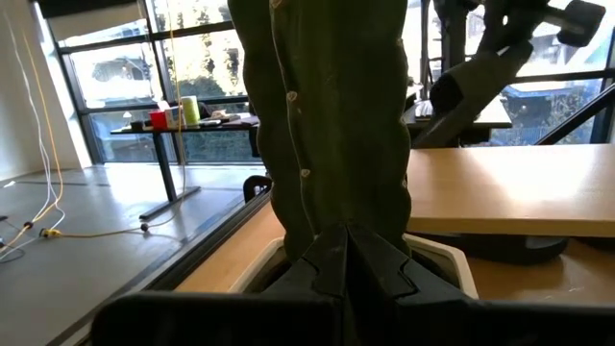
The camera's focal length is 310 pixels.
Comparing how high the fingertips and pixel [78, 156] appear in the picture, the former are lower.
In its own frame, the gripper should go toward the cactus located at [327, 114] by 4 mm left and 39 mm up.
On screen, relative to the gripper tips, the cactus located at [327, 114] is higher.
